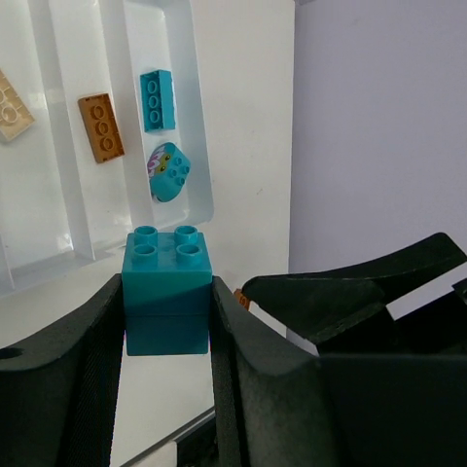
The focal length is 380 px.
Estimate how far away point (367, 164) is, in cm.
68.3
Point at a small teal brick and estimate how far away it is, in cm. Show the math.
Position in the image: (158, 94)
Opposite edges: (155, 71), (160, 129)
Apparent size = sqrt((160 - 155)^2 + (129 - 71)^2) = 58 px
Physical size ≈ 6.5 cm
Depth = focal length * physical size / apparent size = 380 * 6.5 / 58 = 42.6 cm
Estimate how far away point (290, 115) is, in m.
0.721
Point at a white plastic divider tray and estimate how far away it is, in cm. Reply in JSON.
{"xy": [36, 211], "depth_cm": 34.5}
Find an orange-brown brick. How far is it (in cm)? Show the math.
Position in the image: (97, 111)
Opposite edges: (92, 96), (111, 159)
Apparent size = sqrt((111 - 92)^2 + (159 - 96)^2) = 66 px
Physical size ≈ 6.4 cm
Depth = focal length * physical size / apparent size = 380 * 6.4 / 66 = 36.8 cm
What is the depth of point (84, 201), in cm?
35.1
